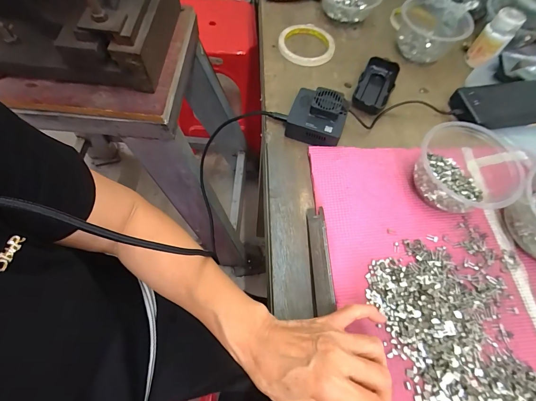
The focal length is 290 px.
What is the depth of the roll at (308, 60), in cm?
50.5
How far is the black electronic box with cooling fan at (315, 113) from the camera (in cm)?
41.3
